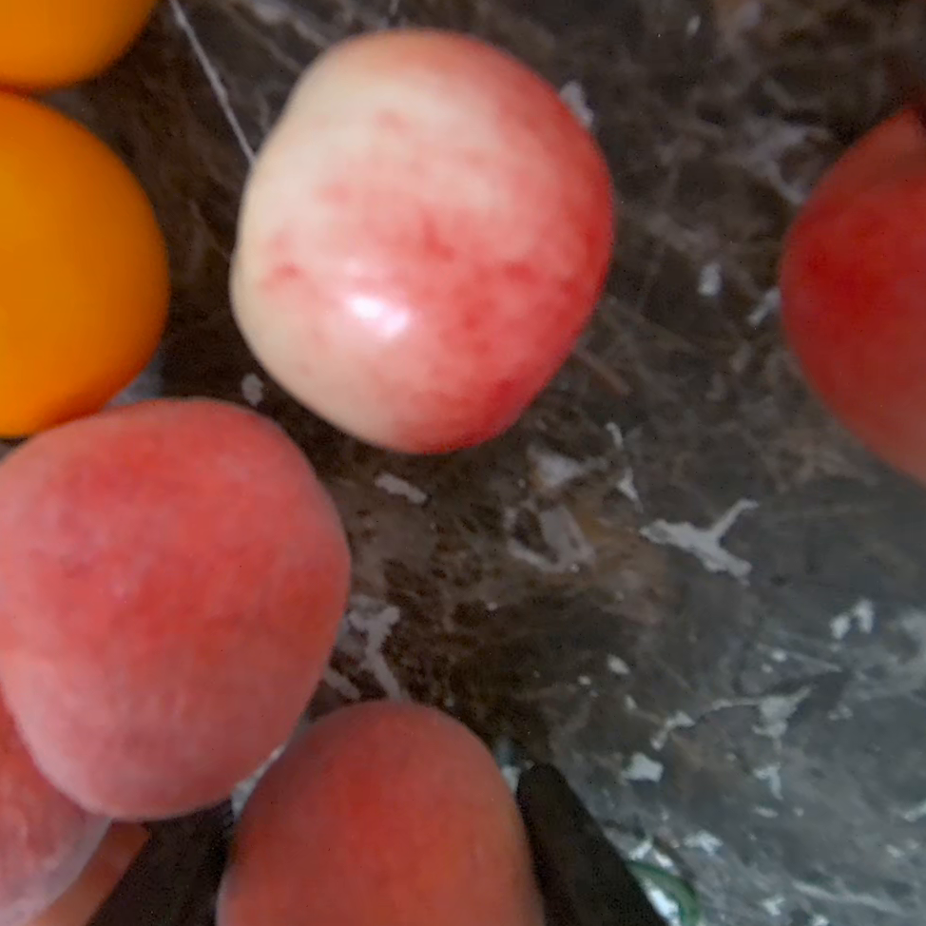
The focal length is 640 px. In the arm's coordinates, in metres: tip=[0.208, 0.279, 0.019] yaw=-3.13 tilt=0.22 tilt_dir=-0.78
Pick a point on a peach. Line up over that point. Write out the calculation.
Peach: at (381, 905)
Spot straight below the gripper: (389, 751)
Offset right in the picture ≈ 0.004 m
Offset up in the picture ≈ 0.013 m, after correcting for the viewing angle (in raw pixels, the point is below the landing spot)
Picture right, in the arm's axes = (cos(yaw), sin(yaw)) = (cos(-3.13), sin(-3.13)) = (-1.000, -0.012)
Picture up, in the arm's axes = (-sin(yaw), cos(yaw)) = (0.012, -1.000)
Move = offset right * picture right + offset up * picture up = 0.004 * (-1.000, -0.012) + 0.013 * (0.012, -1.000) = (-0.004, -0.013) m
Goal = tip + move = (0.208, 0.279) + (-0.004, -0.013) = (0.204, 0.266) m
Distance to move = sqrt((-0.004)^2 + (-0.013)^2) = 0.014 m
Lined up before moving (within 0.02 m)? 0.014 < 0.02, so yes
